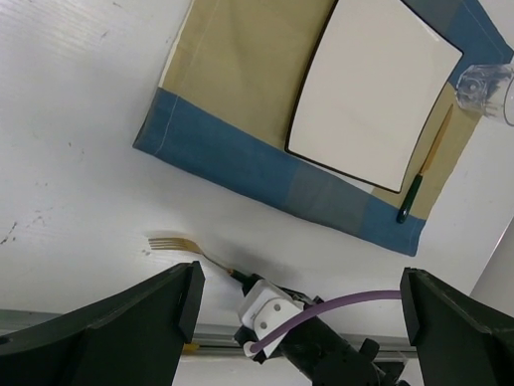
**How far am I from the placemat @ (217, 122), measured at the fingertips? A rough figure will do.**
It measures 30 cm.

